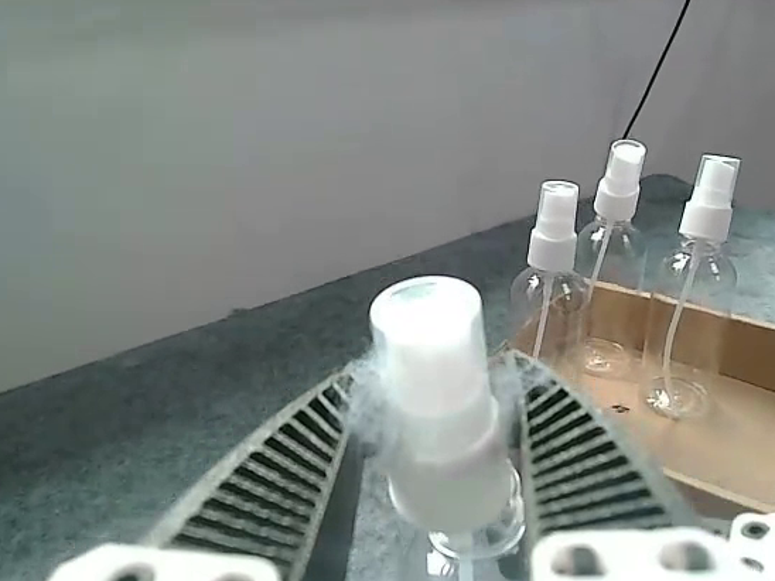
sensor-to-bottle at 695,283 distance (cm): 33.3
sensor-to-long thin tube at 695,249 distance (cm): 32.8
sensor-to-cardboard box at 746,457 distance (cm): 33.3
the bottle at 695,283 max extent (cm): 14.7
